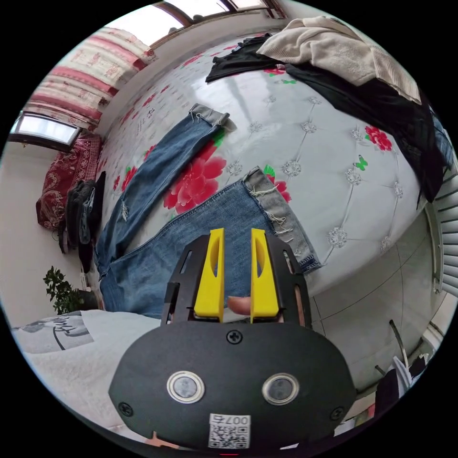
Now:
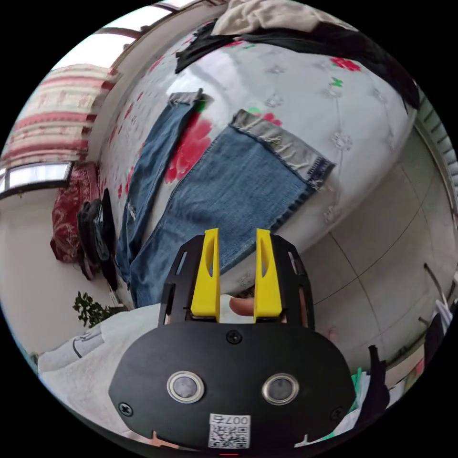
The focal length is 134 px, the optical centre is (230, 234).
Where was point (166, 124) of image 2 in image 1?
[181, 136]
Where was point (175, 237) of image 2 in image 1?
[162, 263]
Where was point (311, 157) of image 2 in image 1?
[304, 251]
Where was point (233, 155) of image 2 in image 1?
[235, 216]
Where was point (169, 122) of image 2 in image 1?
[185, 136]
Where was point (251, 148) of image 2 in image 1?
[254, 217]
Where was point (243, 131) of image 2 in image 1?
[252, 196]
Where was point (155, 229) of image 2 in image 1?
[144, 245]
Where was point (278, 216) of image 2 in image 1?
hidden
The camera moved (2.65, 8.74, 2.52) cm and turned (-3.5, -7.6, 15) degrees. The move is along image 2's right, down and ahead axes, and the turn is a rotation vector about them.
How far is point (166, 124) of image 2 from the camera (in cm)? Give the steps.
Same point in image 1: (181, 136)
Lens distortion: too large to triangulate
Depth: about 32.6 cm
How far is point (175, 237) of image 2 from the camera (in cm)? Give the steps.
Same point in image 1: (162, 263)
Lens distortion: too large to triangulate
Depth: about 33.2 cm
